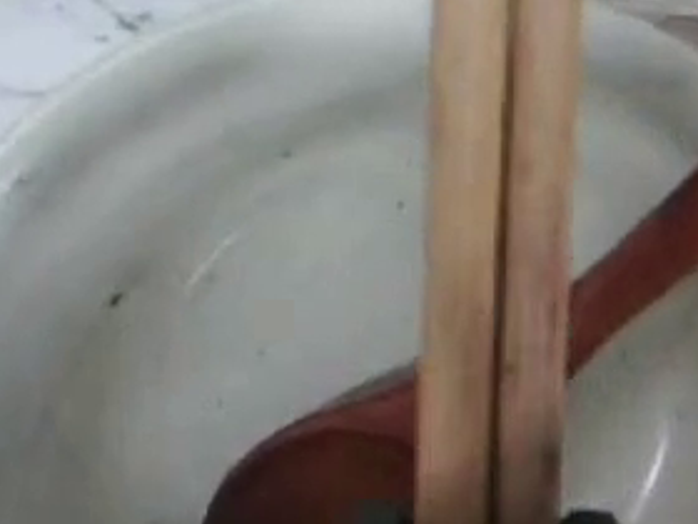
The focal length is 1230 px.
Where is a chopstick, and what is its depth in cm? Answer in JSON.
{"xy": [507, 1], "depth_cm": 10.4}
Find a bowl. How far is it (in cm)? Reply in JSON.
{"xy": [173, 265], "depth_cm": 19.1}
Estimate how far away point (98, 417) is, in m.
0.191
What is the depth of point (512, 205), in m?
0.106
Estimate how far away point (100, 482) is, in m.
0.193
